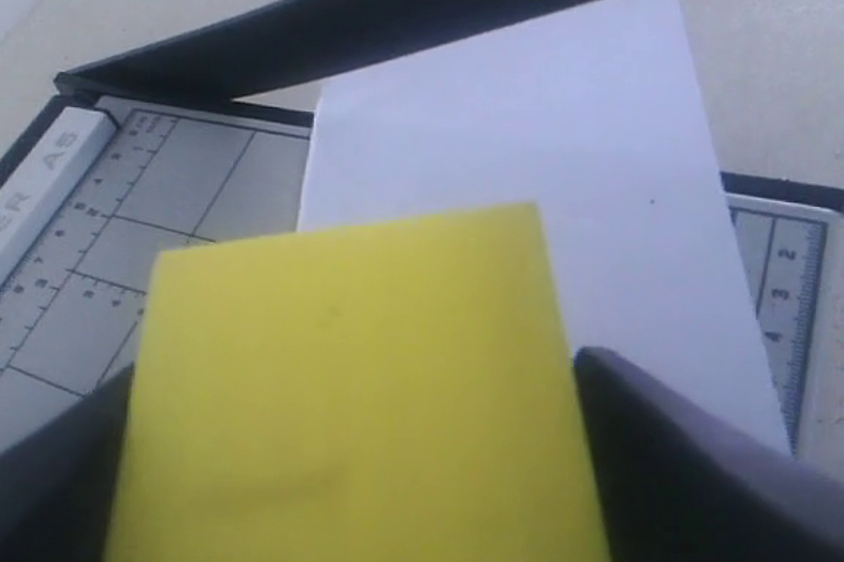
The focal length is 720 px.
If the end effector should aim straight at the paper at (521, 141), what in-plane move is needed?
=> The move is 3.8cm to the right and 2.9cm up.
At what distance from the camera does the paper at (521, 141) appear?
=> 19.1cm or so.
